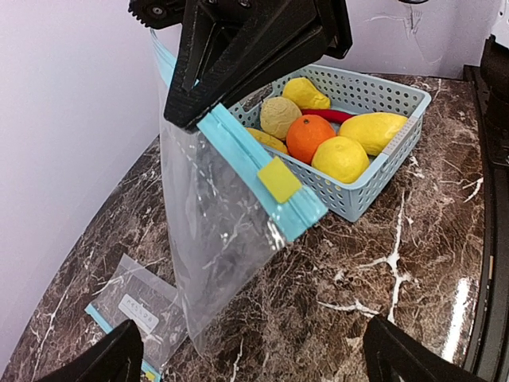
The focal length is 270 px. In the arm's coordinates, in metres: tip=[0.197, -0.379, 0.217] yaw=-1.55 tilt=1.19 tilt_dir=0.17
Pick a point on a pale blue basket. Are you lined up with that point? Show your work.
Pale blue basket: at (355, 93)
Going straight down, the gripper lands at: (320, 370)
Error right in the picture: about 0.136 m
Error up in the picture: about 0.380 m
Picture right, in the arm's axes = (cos(yaw), sin(yaw)) = (cos(-1.55), sin(-1.55)) = (0.021, -1.000)
Picture up, in the arm's axes = (-sin(yaw), cos(yaw)) = (1.000, 0.021)
Move = error right * picture right + error up * picture up = 0.136 * (0.021, -1.000) + 0.380 * (1.000, 0.021) = (0.383, -0.128) m
New position = tip + move = (0.197, -0.379) + (0.383, -0.128) = (0.580, -0.507) m
Distance to move = sqrt(0.383^2 + (-0.128)^2) = 0.404 m
Lined up (within 0.02 m)? 0.404 >= 0.02, so no
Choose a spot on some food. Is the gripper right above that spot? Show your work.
Food: at (339, 158)
Going straight down, the gripper lands at: (320, 370)
Error right in the picture: about 0.065 m
Error up in the picture: about 0.215 m
Picture right, in the arm's axes = (cos(yaw), sin(yaw)) = (cos(-1.55), sin(-1.55)) = (0.021, -1.000)
Picture up, in the arm's axes = (-sin(yaw), cos(yaw)) = (1.000, 0.021)
Move = error right * picture right + error up * picture up = 0.065 * (0.021, -1.000) + 0.215 * (1.000, 0.021) = (0.216, -0.060) m
New position = tip + move = (0.197, -0.379) + (0.216, -0.060) = (0.413, -0.439) m
Distance to move = sqrt(0.216^2 + (-0.060)^2) = 0.224 m
Lined up (within 0.02 m)? 0.224 >= 0.02, so no
